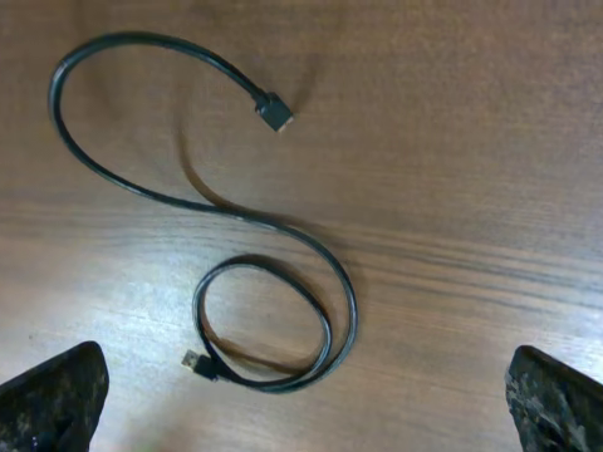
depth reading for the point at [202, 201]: 0.289 m
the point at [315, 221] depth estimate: 0.264 m
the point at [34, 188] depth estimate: 0.343 m
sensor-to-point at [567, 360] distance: 0.237 m
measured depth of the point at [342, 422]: 0.310 m
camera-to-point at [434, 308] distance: 0.255 m
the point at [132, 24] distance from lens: 0.264 m
